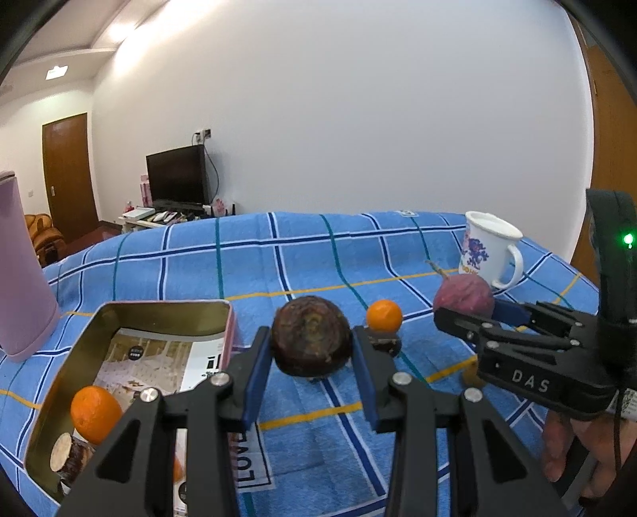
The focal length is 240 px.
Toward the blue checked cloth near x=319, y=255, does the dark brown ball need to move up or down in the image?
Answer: up
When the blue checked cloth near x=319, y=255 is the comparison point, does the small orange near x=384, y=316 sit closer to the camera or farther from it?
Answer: closer
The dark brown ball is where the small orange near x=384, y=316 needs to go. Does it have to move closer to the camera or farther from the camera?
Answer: closer
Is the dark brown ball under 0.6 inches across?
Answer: no
